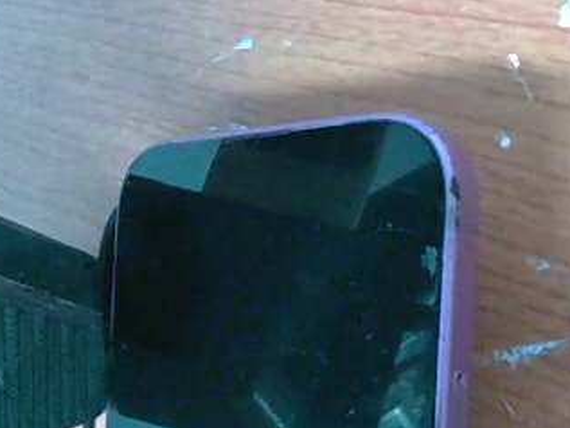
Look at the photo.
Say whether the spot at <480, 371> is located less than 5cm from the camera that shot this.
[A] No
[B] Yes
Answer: A
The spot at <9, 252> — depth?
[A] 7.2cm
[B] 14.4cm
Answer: B
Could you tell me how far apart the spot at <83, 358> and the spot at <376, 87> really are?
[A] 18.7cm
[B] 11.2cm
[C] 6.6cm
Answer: C
